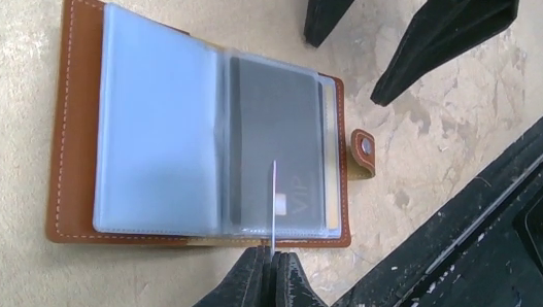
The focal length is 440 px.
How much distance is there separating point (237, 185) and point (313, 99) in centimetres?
7.2

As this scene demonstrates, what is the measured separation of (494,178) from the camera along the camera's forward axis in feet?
1.158

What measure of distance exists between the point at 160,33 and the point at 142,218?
85mm

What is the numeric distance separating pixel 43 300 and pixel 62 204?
0.040 meters

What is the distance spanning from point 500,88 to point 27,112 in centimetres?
36.3

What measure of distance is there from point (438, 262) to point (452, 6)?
0.180 metres

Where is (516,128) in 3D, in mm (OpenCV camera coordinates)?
(220, -23, 386)

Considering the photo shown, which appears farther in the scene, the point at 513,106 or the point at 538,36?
the point at 538,36

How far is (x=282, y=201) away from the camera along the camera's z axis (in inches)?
8.94

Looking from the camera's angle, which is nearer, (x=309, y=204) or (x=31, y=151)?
(x=31, y=151)

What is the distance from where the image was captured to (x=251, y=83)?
23.3 cm

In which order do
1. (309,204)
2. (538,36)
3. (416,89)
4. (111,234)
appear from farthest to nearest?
(538,36) > (416,89) > (309,204) > (111,234)

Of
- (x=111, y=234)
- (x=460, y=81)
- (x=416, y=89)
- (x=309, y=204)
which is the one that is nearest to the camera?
(x=111, y=234)

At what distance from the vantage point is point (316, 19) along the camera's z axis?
0.824 ft

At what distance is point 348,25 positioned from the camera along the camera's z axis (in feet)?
0.981

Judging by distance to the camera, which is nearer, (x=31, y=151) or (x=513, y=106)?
(x=31, y=151)

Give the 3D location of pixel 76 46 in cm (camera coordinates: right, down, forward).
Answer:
(-7.8, -4.2, 18.5)

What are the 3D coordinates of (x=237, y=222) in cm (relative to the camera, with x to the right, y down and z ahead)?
(-1.6, 3.3, 21.1)

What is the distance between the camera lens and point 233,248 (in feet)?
0.718

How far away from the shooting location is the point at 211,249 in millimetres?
213

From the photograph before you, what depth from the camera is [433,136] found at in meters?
0.321

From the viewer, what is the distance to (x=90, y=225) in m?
0.170

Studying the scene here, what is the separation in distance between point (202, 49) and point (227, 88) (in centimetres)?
2.2
